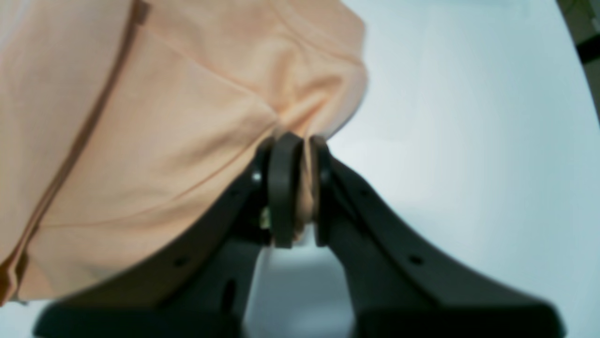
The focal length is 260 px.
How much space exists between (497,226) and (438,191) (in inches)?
1.42

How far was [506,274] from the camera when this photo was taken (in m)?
0.136

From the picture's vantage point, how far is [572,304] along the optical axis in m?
0.134

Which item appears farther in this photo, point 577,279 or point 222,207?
point 577,279

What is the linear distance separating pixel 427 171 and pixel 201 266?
0.125 m

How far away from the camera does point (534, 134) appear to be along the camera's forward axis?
0.461 ft

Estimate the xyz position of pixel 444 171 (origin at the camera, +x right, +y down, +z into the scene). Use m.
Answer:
(0.079, 0.001, 0.141)

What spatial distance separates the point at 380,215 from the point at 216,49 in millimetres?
115

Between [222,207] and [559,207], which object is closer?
[222,207]

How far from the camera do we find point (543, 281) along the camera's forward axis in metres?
0.135

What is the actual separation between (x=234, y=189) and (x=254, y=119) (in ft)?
0.154

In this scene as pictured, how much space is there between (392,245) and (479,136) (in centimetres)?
11.5

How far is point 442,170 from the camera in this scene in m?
0.141

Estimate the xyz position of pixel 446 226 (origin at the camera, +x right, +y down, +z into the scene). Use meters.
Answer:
(0.079, 0.031, 0.139)

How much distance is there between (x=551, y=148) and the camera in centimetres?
14.0

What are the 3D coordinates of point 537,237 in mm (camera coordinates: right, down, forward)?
(128, 37, 137)

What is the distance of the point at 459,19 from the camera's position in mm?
146

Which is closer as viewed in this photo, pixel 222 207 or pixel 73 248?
pixel 222 207

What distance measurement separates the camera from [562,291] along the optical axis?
134mm

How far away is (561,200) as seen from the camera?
13.8 cm

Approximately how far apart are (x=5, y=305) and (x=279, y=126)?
158 millimetres
